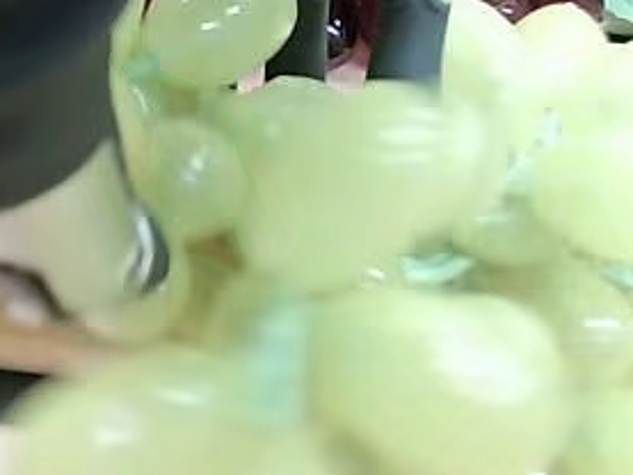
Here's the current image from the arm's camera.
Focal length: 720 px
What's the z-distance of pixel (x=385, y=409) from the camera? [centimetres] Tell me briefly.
Approximately 10.0 cm.
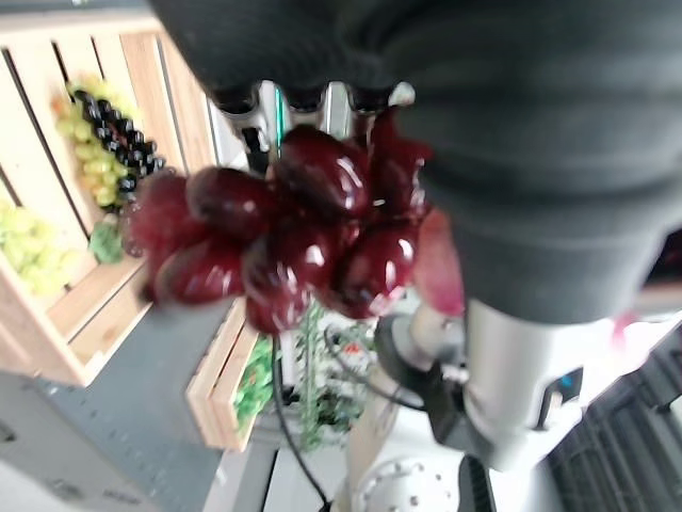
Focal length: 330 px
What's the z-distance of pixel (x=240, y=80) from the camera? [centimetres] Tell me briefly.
Approximately 9.0 cm.
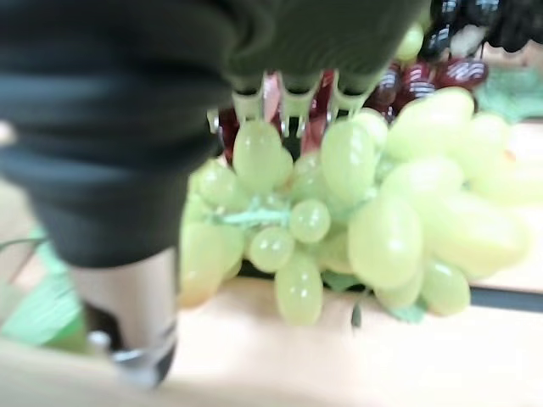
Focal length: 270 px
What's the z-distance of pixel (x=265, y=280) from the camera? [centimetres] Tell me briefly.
Approximately 19.1 cm.
